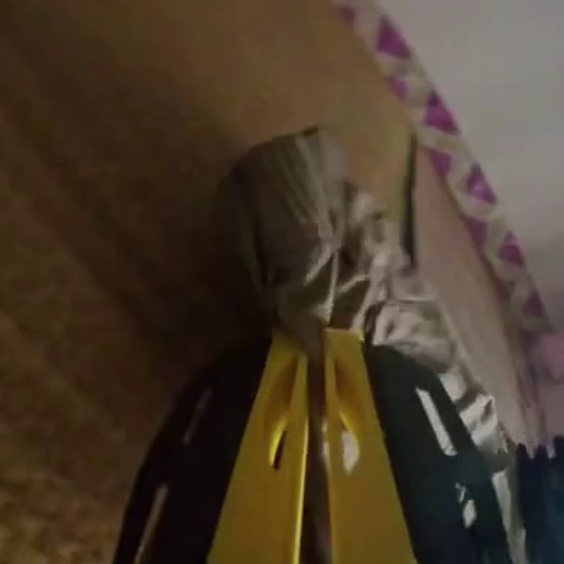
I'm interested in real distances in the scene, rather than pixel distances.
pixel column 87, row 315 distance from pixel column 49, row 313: 0.03 m.
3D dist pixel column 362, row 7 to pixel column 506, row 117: 0.94 m.
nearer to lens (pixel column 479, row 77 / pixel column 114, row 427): Pixel column 114, row 427.
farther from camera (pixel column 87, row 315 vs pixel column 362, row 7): Pixel column 362, row 7.
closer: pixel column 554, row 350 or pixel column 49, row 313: Pixel column 49, row 313.
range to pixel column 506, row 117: 1.90 m.
